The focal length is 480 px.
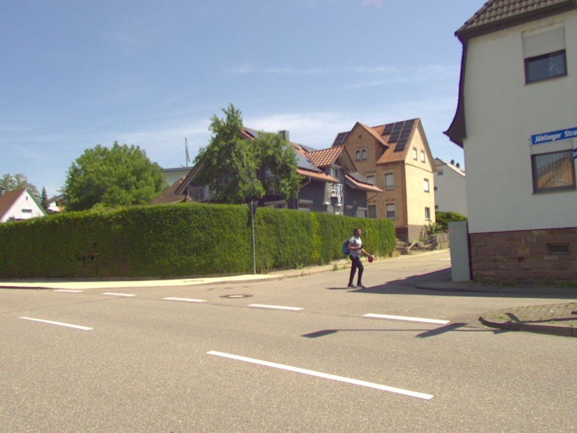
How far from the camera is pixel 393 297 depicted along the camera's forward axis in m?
11.5

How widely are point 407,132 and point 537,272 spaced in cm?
4118

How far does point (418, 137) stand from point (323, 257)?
31.5 m

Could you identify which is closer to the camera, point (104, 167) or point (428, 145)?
point (428, 145)

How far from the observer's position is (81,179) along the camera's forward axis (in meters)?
63.8

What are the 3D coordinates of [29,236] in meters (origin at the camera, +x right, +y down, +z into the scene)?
(-11.26, 0.83, 20.36)

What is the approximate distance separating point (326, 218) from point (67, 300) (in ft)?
55.3

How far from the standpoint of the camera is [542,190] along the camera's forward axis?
12883 millimetres

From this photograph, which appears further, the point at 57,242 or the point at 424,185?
the point at 424,185

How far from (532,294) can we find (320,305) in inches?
208

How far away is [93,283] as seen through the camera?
1797cm

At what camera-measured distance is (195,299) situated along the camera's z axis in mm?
11787

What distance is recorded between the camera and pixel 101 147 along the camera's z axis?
69.2 m

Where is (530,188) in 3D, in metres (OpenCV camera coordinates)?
(6.33, -0.70, 12.86)

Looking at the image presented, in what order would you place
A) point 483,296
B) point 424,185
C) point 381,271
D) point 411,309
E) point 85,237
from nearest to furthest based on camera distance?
point 411,309
point 483,296
point 85,237
point 381,271
point 424,185

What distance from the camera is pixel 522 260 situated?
1295 centimetres

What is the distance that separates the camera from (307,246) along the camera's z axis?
25135 millimetres

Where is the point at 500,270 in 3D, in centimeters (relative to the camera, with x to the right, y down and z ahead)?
(570, 144, 1318)

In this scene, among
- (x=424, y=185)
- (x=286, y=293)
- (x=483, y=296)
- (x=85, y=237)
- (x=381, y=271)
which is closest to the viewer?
(x=483, y=296)

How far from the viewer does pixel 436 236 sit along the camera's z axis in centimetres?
4889

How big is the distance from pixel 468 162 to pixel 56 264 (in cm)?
1596

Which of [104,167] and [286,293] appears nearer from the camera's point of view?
[286,293]

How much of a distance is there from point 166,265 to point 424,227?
3864 cm
